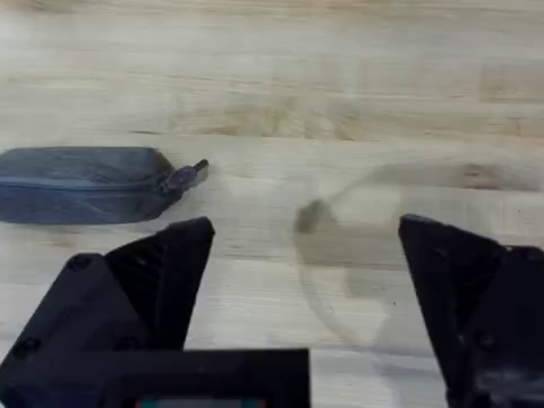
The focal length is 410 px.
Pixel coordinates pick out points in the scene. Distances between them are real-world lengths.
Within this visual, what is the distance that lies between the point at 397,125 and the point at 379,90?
0.139 ft

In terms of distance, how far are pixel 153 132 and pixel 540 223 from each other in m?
0.42

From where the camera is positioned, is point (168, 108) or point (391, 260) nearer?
point (391, 260)

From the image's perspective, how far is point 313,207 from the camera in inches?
17.48

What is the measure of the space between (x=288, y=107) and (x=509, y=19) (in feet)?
0.81

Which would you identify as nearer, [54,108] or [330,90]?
[330,90]

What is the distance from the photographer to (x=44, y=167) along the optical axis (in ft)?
1.32

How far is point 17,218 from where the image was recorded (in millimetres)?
452

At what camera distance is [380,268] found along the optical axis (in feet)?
1.42

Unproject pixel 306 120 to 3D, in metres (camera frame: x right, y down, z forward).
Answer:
(0.038, -0.090, 0.446)

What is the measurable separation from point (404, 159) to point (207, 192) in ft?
0.71

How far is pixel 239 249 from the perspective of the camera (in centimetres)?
45.8

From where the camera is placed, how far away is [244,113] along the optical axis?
0.46 metres

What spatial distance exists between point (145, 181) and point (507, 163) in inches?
14.40

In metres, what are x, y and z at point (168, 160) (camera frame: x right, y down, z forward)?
(-0.115, -0.049, 0.472)

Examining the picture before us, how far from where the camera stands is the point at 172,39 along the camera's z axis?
47.3cm

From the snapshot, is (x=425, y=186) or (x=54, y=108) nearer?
(x=425, y=186)

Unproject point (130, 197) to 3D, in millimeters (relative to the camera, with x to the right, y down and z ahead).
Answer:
(-135, -6, 409)

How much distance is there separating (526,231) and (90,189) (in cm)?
42.7

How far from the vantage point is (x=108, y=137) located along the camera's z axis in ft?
1.59

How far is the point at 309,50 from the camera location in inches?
17.57
